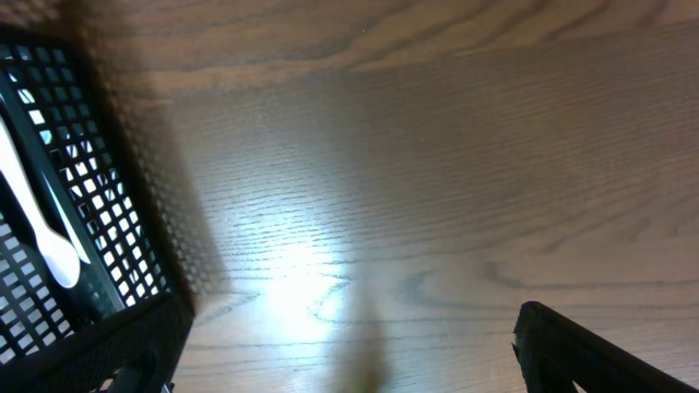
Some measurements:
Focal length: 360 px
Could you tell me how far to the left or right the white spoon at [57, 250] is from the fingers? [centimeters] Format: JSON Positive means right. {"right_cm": -24.8}
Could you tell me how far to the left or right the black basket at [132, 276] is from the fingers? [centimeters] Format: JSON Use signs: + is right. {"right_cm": -15.9}
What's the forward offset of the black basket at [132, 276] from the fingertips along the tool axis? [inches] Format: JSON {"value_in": 5.5}
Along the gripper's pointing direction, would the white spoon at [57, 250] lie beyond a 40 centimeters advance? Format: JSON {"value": false}
